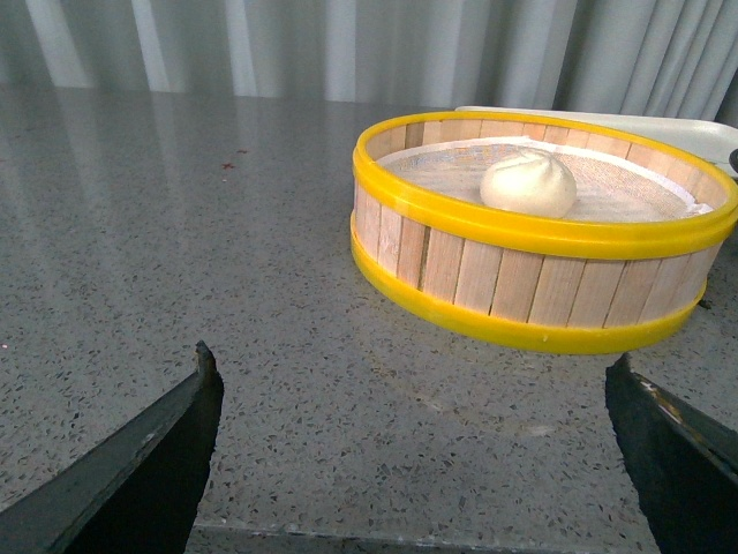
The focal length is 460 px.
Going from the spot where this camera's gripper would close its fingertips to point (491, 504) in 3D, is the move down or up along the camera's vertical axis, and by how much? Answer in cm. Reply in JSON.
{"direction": "down", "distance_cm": 5.3}

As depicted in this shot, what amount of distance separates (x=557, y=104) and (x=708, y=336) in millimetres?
608

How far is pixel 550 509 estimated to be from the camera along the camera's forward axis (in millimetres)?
154

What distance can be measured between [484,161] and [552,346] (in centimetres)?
20.3

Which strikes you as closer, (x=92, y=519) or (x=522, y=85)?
(x=92, y=519)

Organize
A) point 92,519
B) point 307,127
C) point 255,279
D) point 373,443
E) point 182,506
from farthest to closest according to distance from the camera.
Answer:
point 307,127, point 255,279, point 373,443, point 182,506, point 92,519

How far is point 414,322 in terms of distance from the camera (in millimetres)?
237

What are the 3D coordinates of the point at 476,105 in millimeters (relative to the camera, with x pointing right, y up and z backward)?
(174, 286, -736)

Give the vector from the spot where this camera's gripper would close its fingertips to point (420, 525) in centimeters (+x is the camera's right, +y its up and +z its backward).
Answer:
(0.8, -5.7, -4.6)

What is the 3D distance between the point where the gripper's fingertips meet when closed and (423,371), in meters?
0.109

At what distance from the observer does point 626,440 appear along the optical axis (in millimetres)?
92

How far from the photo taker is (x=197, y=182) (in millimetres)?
392

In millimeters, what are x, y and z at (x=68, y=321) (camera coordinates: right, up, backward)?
(-148, -19, -226)

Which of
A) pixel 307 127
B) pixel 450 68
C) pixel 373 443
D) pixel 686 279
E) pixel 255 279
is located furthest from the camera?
pixel 450 68

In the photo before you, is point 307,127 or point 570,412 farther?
point 307,127

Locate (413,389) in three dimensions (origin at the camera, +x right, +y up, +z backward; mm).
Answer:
(19, -45, -198)

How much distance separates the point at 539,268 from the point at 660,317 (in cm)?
7.6

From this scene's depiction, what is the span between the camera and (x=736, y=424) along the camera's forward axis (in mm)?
191

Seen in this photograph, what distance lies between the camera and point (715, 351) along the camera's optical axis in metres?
0.229

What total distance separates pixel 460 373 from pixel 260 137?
0.410m

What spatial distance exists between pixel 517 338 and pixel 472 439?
61 millimetres

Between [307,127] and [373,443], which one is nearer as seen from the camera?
[373,443]

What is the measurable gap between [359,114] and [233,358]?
0.532m

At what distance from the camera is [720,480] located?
0.071 metres

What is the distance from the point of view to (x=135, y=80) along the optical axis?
0.734 metres

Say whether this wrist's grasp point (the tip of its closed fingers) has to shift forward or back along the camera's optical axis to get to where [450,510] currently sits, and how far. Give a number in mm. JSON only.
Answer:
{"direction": "forward", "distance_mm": 50}

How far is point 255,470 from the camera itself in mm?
161
